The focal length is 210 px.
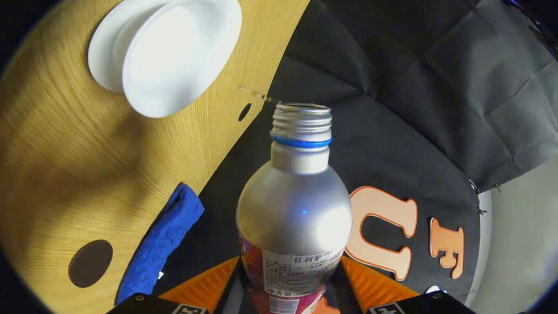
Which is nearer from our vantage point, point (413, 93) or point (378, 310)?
point (378, 310)

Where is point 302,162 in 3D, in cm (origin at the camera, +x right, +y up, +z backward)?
(1.0, -0.3, -8.6)

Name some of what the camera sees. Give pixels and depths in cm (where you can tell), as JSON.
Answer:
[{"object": "teacup", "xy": [180, 51]}, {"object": "folded blue cloth", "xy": [160, 244]}, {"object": "bottle", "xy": [294, 207], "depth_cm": 8.2}, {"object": "dark round coaster", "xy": [90, 263]}]

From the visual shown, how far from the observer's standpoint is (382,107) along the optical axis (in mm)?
708

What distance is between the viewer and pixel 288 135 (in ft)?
0.278

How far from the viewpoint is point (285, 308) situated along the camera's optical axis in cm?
10.4

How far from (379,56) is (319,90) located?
0.876ft

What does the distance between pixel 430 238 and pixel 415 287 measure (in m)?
0.215

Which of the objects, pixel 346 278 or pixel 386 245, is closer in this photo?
pixel 346 278

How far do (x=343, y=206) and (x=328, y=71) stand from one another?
0.674 meters

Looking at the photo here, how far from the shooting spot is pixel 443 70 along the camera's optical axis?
1.735ft

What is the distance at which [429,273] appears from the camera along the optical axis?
1.521 ft

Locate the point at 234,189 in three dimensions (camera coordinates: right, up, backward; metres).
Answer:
(-0.110, -0.089, -0.494)

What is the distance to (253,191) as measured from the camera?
0.305 feet

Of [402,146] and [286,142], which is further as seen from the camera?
[402,146]

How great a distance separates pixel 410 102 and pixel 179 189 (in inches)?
31.35

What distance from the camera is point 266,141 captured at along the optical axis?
562 mm

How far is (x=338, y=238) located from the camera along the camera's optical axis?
0.284 feet
